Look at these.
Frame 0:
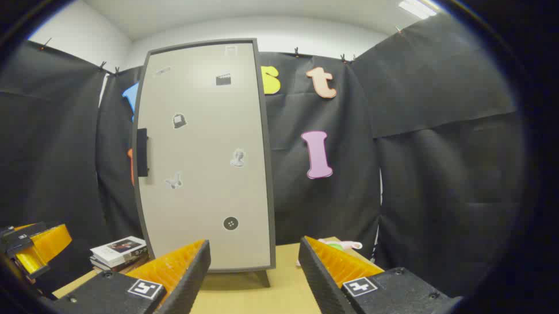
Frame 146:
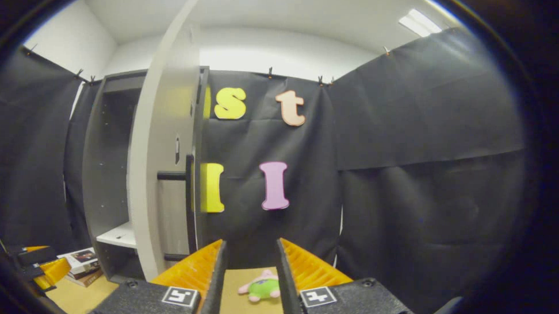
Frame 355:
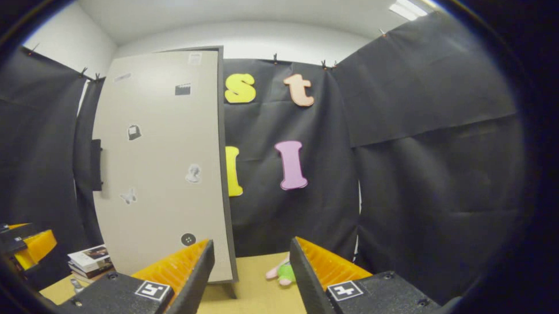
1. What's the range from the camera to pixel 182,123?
Approx. 299 millimeters
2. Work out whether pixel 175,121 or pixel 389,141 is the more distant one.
Pixel 389,141
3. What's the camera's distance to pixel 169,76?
Approx. 296 millimeters
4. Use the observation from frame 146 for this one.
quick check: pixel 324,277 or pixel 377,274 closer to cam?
Pixel 324,277
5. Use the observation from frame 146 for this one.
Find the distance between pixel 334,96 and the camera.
Approx. 1058 millimeters
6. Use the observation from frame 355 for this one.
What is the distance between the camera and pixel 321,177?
Approx. 994 millimeters
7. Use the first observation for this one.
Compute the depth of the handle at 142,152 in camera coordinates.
Approx. 398 millimeters
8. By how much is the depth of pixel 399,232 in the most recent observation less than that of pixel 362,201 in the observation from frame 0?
497 millimeters
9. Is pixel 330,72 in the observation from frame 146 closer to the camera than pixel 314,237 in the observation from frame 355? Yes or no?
No
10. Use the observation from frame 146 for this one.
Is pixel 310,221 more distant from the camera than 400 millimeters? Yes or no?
Yes
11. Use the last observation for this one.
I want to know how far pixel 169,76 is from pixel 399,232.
Approx. 1011 millimeters
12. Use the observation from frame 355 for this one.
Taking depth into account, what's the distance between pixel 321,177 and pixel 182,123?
Approx. 829 millimeters
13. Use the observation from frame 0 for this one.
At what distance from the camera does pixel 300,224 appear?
Approx. 1098 millimeters
